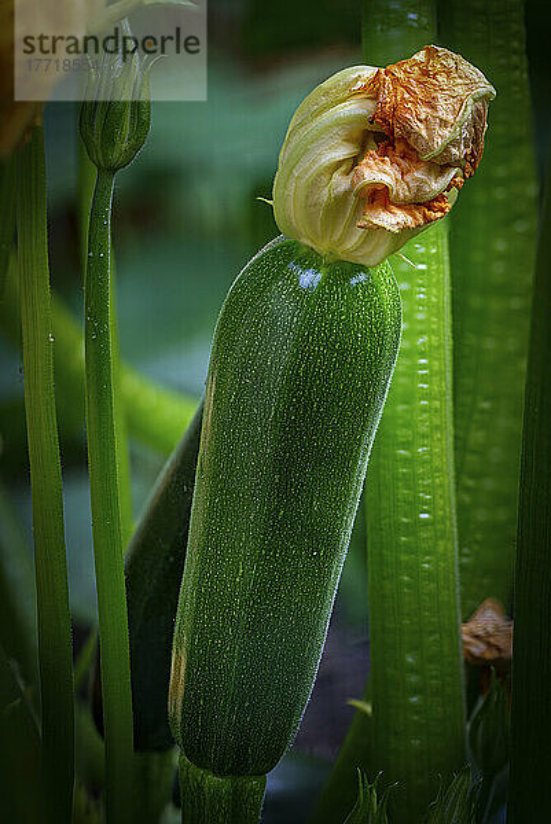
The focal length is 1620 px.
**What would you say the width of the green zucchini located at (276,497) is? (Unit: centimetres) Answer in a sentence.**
A grasp on the green zucchini located at (276,497) requires a jaw opening of about 4.7 centimeters.

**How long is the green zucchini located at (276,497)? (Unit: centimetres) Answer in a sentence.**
At full length, the green zucchini located at (276,497) measures close to 17.0 centimeters.

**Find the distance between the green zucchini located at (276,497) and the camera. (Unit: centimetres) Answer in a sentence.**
Along the camera's viewing axis, the green zucchini located at (276,497) is 48.1 centimeters out.

